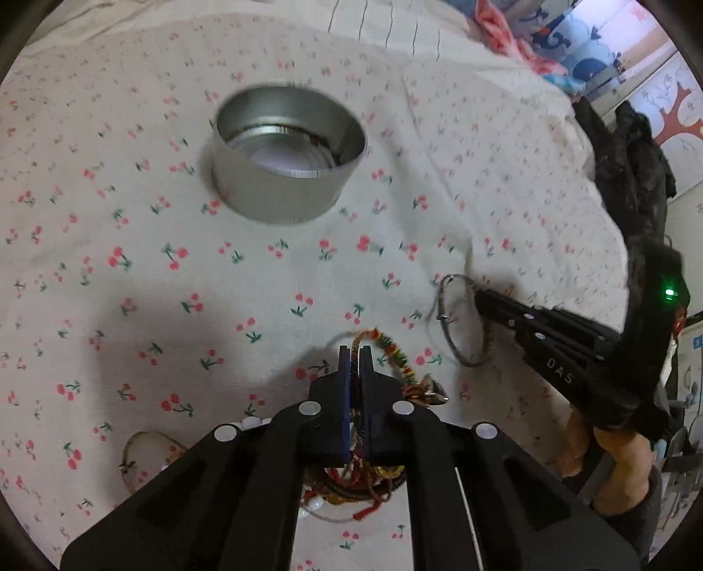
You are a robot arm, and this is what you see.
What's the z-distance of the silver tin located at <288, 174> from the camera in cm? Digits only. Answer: 12.6
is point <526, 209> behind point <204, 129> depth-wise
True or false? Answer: True.
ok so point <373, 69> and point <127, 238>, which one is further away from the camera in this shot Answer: point <373, 69>
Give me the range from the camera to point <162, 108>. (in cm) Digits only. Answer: 14.6
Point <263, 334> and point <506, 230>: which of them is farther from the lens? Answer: point <506, 230>
